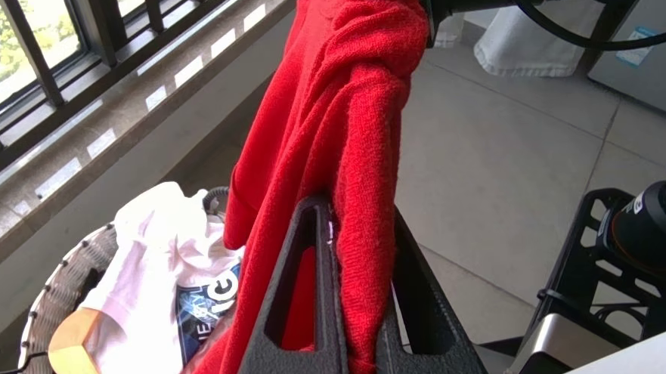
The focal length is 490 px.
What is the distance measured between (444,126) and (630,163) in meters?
0.507

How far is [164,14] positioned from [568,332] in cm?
94.6

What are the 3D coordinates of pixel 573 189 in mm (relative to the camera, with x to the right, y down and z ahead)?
(617, 9, 1306)

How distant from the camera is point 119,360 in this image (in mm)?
614

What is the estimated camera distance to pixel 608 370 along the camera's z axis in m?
0.360

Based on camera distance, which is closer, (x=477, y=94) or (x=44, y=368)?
(x=44, y=368)

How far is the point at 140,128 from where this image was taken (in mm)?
928

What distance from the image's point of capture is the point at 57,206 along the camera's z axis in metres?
0.816

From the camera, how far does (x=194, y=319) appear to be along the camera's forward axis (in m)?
0.628

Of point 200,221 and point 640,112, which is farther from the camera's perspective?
point 640,112

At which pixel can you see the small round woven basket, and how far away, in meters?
(42,311), 0.625 meters

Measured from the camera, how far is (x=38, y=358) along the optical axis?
1.945 feet

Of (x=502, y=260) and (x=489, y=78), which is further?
(x=489, y=78)

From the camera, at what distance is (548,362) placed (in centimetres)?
52.0

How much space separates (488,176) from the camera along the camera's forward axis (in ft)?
4.270

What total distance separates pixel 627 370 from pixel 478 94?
123.6cm

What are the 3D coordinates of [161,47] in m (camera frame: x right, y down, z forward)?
(-0.352, -0.284, 1.003)

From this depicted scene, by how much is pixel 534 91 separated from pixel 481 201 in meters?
0.479
